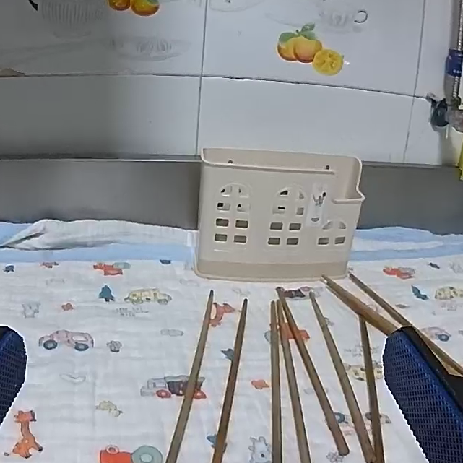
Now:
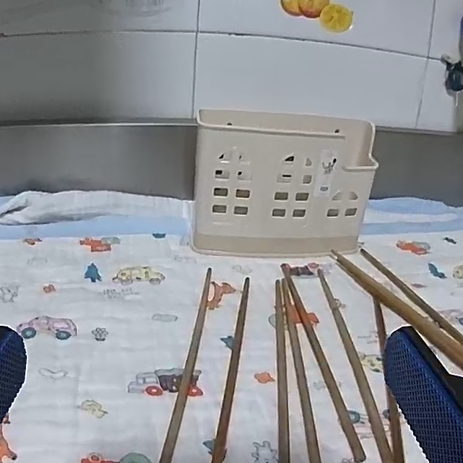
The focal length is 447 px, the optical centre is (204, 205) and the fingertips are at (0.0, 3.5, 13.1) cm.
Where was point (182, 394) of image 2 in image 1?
[188, 397]
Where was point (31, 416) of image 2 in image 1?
[53, 414]
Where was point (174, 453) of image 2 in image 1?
[181, 446]
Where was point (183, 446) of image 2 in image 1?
[189, 440]
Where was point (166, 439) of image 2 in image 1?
[174, 434]
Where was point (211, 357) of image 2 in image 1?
[213, 366]
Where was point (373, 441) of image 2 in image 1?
[356, 438]
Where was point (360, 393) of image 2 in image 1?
[345, 398]
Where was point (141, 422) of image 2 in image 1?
[152, 420]
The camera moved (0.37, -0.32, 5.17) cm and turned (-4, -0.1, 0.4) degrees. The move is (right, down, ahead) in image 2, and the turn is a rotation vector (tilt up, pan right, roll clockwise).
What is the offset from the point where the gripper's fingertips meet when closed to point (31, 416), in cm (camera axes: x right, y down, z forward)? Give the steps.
Same point in image 1: (53, 414)
Lens distortion: significant, but it mostly cancels in the depth
With the camera's turn undone = (53, 414) rotated by (4, 0.1, -0.4) degrees = (60, 378)
Shift in y = 378 − 416 = -38 px
Pixels from centre = 378 − 205 = 173 px
Depth = (focal length × move down − pixels from centre × move ahead) / shift = (447 × (-0.32) − 173 × 5.17) / (-38) = (-143.04 − 894.41) / (-38) = -1037.45 / (-38) = 27.3 cm
Right of the camera ≈ -12.3 cm
Down from the camera ≈ 14.9 cm
From the fingertips = (right, down, depth) − fingertips = (-12.3, 14.9, 27.3) − (0.0, 3.5, 13.1) = (-12.3, 11.4, 14.2) cm
Between the fingers? no
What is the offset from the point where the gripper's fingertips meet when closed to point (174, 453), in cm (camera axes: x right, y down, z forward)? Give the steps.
Same point in image 1: (181, 446)
Lens distortion: significant, but it mostly cancels in the depth
With the camera's turn undone = (181, 446) rotated by (4, 0.1, -0.4) degrees = (184, 407)
Shift in y = 407 − 453 = -46 px
Pixels from centre = 407 − 205 = 202 px
Depth = (focal length × move down − pixels from centre × move ahead) / shift = (447 × (-0.32) − 202 × 5.17) / (-46) = (-143.04 − 1044.34) / (-46) = -1187.38 / (-46) = 25.8 cm
Right of the camera ≈ -1.9 cm
Down from the camera ≈ 16.2 cm
From the fingertips = (right, down, depth) − fingertips = (-1.9, 16.2, 25.8) − (0.0, 3.5, 13.1) = (-1.9, 12.7, 12.7) cm
Between the fingers? no
